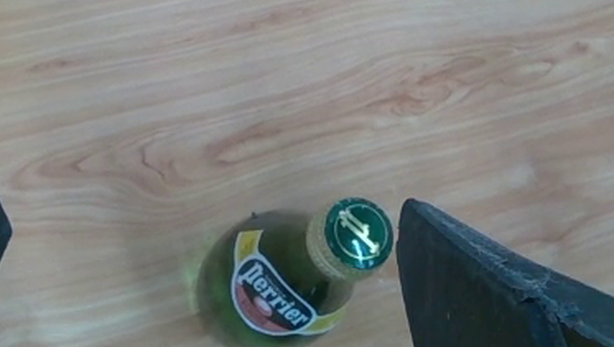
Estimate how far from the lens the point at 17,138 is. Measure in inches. 15.9 in from the camera.
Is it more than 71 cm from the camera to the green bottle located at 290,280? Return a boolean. False
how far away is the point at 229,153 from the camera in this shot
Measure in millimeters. The depth is 441 mm.
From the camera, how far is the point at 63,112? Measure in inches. Estimated at 16.4 in.
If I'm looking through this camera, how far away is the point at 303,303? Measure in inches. Maybe 11.4 in.
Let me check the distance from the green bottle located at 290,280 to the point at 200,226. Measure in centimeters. Around 14.8 cm.
